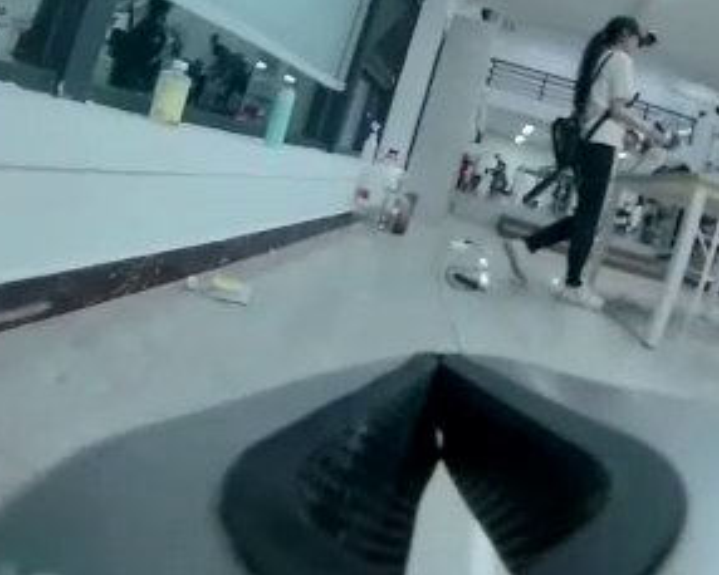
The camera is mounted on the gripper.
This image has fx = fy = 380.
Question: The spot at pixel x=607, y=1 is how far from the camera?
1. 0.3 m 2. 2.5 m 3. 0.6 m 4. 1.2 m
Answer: 2. 2.5 m

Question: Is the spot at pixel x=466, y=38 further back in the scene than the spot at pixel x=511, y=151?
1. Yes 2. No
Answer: 2. No

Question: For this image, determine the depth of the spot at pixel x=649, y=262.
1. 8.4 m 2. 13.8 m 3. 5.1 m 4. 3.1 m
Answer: 4. 3.1 m

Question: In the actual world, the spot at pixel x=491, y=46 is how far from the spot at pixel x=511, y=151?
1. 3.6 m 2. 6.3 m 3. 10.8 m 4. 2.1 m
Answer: 4. 2.1 m

